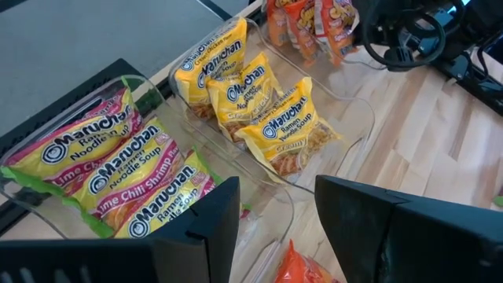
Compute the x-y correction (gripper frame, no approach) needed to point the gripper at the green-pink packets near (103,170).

left 166 millimetres; down 59 millimetres

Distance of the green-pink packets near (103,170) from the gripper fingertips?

approximately 224 millimetres

